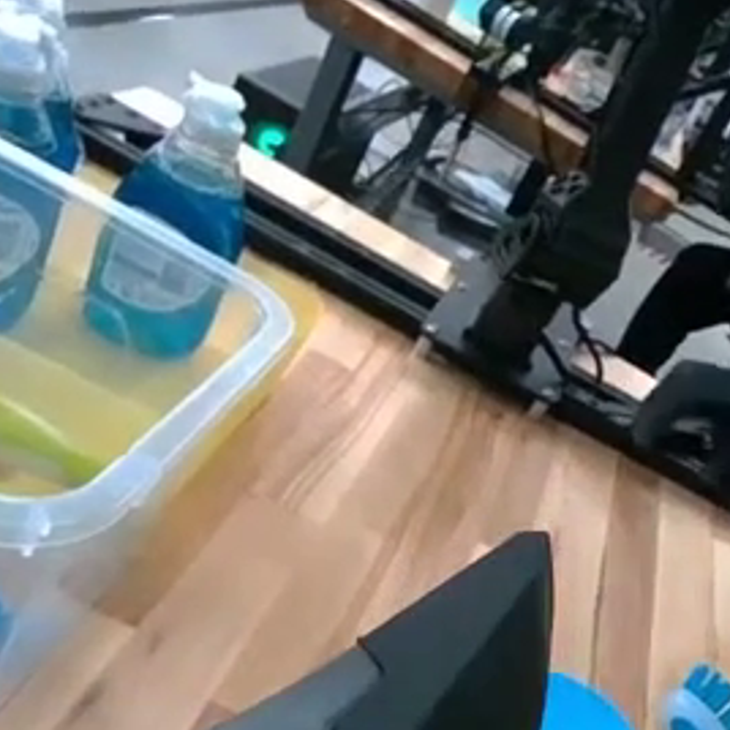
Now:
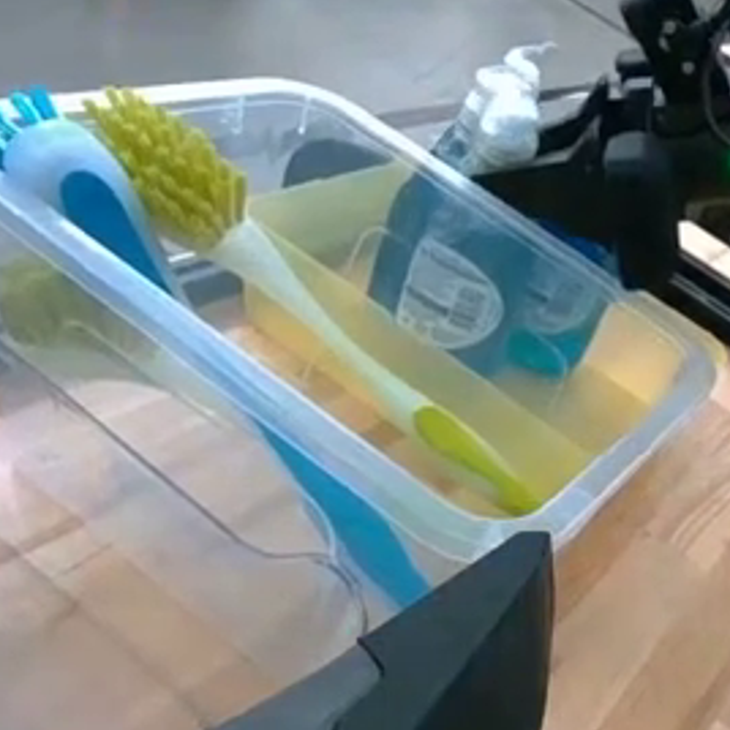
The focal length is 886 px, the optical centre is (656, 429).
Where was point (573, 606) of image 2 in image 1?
[177, 575]
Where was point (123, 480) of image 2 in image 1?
out of view
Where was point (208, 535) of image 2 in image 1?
out of view
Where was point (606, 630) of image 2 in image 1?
[214, 597]
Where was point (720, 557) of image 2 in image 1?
[336, 507]
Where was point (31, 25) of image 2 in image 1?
out of view
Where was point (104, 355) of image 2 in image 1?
out of view
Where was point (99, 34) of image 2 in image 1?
out of view
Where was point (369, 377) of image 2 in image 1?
out of view
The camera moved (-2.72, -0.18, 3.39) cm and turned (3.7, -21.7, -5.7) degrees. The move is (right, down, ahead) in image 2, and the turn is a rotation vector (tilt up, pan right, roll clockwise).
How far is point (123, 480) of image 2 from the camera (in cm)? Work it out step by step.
Same point in image 1: out of view, so can't triangulate
Estimated depth ≈ 37.6 cm
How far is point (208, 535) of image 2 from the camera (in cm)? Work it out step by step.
Same point in image 1: out of view, so can't triangulate
Estimated depth ≈ 38.4 cm
